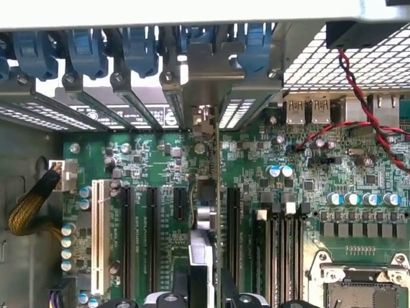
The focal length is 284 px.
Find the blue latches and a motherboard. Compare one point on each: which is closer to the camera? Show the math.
Blue latches: at (140, 50), depth ≈ 10.1 cm
Motherboard: at (144, 159), depth ≈ 22.5 cm
Comparison: 10.1 < 22.5
Closer: blue latches
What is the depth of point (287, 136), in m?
0.217
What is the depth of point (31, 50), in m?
0.102
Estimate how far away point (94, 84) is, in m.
0.117
